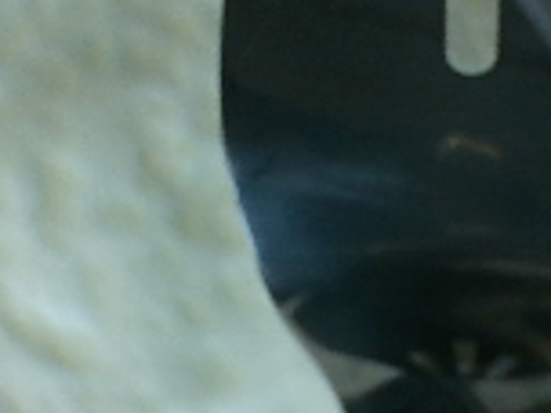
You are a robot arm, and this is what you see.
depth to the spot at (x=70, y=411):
105 mm
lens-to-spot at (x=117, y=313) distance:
107 mm
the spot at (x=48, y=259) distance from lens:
104 mm
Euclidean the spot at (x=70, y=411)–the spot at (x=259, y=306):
22 mm
